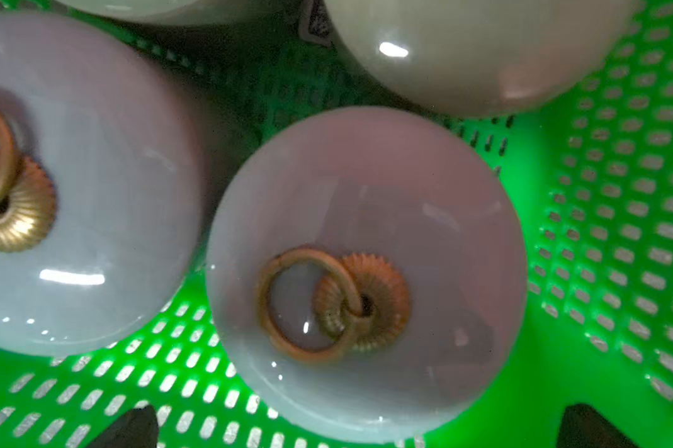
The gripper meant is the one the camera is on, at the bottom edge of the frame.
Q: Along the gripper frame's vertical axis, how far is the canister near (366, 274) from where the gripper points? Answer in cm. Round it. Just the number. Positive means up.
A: 3
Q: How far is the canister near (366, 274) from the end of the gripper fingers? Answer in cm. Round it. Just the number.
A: 3
